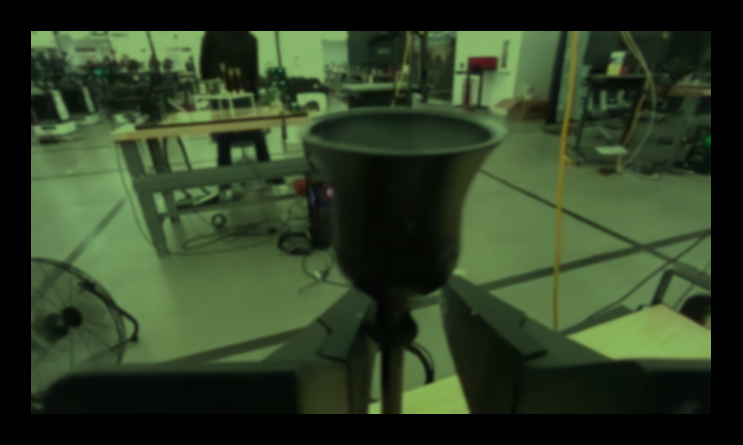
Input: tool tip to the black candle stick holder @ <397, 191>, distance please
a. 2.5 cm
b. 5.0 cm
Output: b
